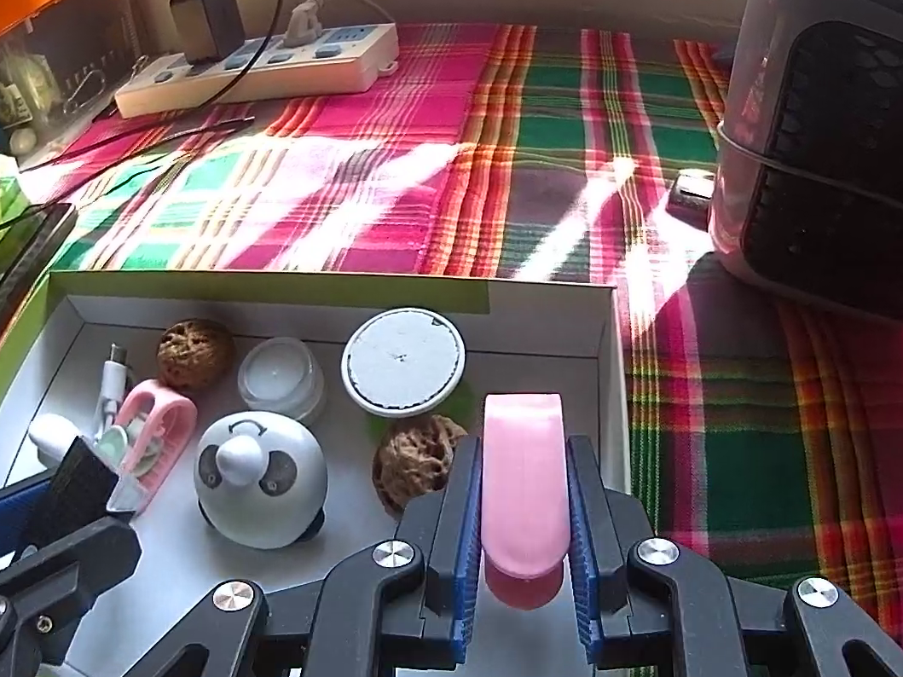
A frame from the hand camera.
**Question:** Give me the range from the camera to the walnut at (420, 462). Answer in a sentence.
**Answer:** Measured from the camera, the walnut at (420, 462) is 12.3 cm away.

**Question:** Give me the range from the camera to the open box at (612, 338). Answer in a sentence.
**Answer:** Measured from the camera, the open box at (612, 338) is 14.4 cm away.

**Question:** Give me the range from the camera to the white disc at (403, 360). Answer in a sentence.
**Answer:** Measured from the camera, the white disc at (403, 360) is 13.6 cm away.

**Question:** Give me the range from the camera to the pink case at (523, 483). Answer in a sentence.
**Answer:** Measured from the camera, the pink case at (523, 483) is 10.1 cm away.

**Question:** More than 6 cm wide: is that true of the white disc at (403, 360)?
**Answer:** Nope

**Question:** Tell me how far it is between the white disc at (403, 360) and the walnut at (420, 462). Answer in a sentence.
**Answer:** Measured point to point, the white disc at (403, 360) and the walnut at (420, 462) are 2.8 cm apart.

